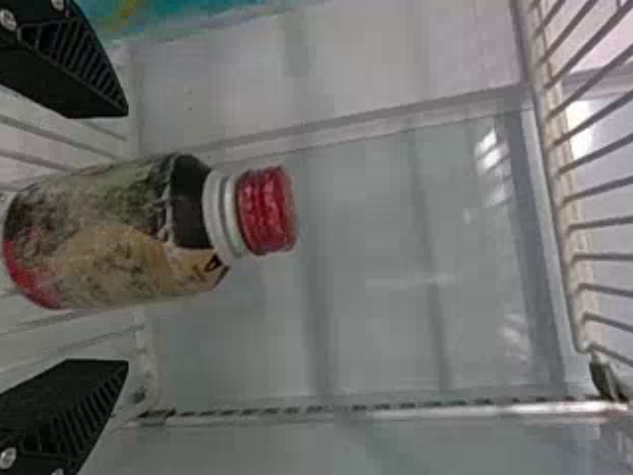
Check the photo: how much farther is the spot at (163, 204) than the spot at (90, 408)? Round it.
3 cm
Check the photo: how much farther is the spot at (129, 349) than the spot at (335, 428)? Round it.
4 cm
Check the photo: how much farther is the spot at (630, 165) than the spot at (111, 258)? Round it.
10 cm
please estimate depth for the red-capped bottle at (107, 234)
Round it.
17 cm
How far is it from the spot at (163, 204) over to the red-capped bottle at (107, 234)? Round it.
3 cm
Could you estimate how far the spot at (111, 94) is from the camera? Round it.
15 cm
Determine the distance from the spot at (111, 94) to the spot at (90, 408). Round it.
11 cm
